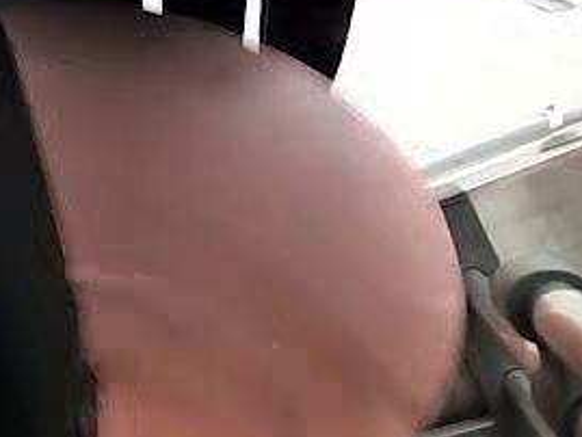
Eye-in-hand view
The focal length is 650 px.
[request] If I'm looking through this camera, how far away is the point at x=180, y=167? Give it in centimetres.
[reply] The camera is 8.5 centimetres from the point at x=180, y=167.
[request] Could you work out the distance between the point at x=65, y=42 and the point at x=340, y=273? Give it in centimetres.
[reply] They're about 4.8 centimetres apart.
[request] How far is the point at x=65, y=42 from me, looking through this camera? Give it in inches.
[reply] Approximately 3.2 inches.
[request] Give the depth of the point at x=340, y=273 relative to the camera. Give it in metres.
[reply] Depth: 0.093 metres.
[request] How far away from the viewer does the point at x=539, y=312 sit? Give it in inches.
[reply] Maybe 4.2 inches.
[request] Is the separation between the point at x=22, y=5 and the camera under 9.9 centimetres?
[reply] Yes.
